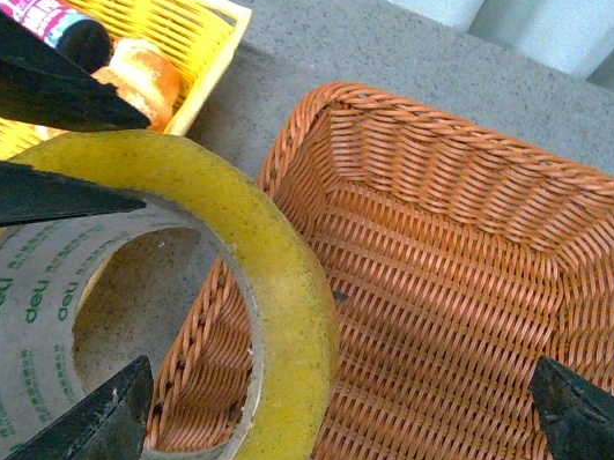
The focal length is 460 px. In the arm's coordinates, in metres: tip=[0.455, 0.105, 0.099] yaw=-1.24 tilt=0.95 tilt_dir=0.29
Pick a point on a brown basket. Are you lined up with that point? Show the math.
Brown basket: pixel (480, 252)
Going straight down, the gripper lands at: (330, 367)
Gap right in the image: about 0.127 m
Gap up in the image: about 0.114 m
Image right, in the arm's axes = (cos(yaw), sin(yaw)) = (cos(-1.24), sin(-1.24)) = (0.325, -0.946)
Image up, in the arm's axes = (-sin(yaw), cos(yaw)) = (0.946, 0.325)
Move = gap right * image right + gap up * image up = 0.127 * (0.325, -0.946) + 0.114 * (0.946, 0.325) = (0.149, -0.083) m
New position = tip + move = (0.455, 0.105) + (0.149, -0.083) = (0.604, 0.022) m
Distance to move = sqrt(0.149^2 + (-0.083)^2) = 0.171 m
Lined up (within 0.02 m)? 0.171 >= 0.02, so no
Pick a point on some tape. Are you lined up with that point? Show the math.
Tape: pixel (5, 288)
Going straight down, the gripper lands at: (330, 367)
Gap right in the image: about -0.086 m
Gap up in the image: about 0.023 m
Image right, in the arm's axes = (cos(yaw), sin(yaw)) = (cos(-1.24), sin(-1.24)) = (0.325, -0.946)
Image up, in the arm's axes = (-sin(yaw), cos(yaw)) = (0.946, 0.325)
Move = gap right * image right + gap up * image up = -0.086 * (0.325, -0.946) + 0.023 * (0.946, 0.325) = (-0.006, 0.089) m
New position = tip + move = (0.455, 0.105) + (-0.006, 0.089) = (0.449, 0.194) m
Distance to move = sqrt((-0.006)^2 + 0.089^2) = 0.089 m
Lined up (within 0.02 m)? 0.089 >= 0.02, so no
